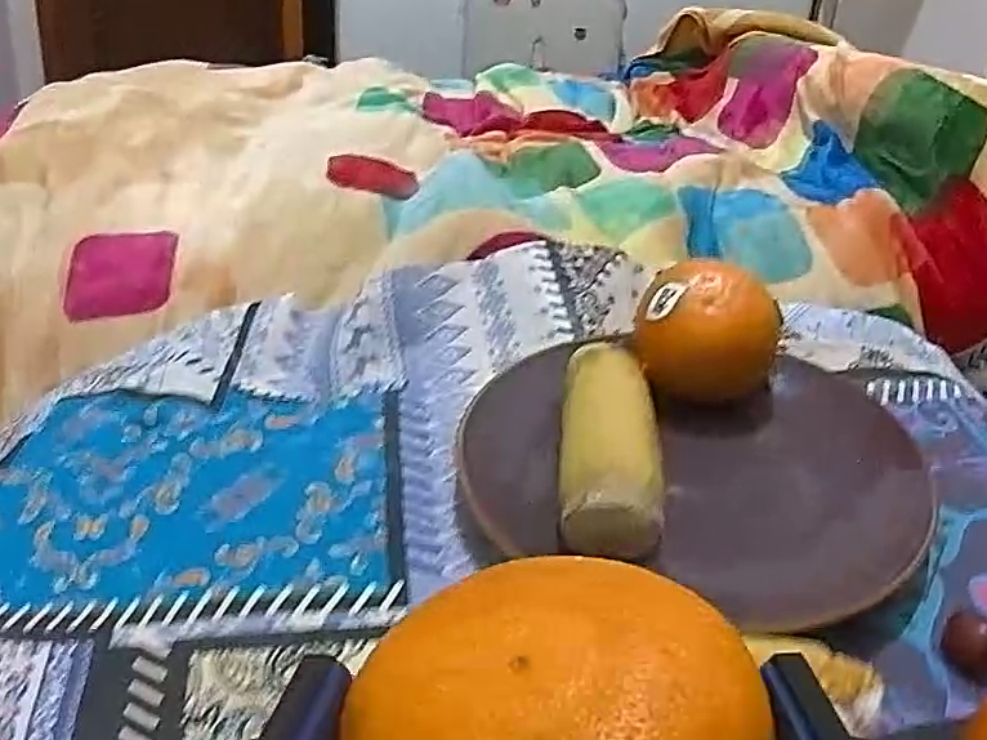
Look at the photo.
To slide the dark round fruit at (974, 642) to the horizontal centre of the photo, which way should it move, left or right?
=> Left.
If the screen darkens row by row starting at the bottom, which of the orange at (706, 333) or the dark round fruit at (974, 642) goes dark first?
=> The dark round fruit.
To shift a zoomed-in viewing window from the dark round fruit at (974, 642) over to the orange at (706, 333), would the window move right or left?
=> Left.
Of two statements, 'the orange at (706, 333) is left of the centre' and 'the orange at (706, 333) is right of the centre', which is false, the first or the second?
=> The first.
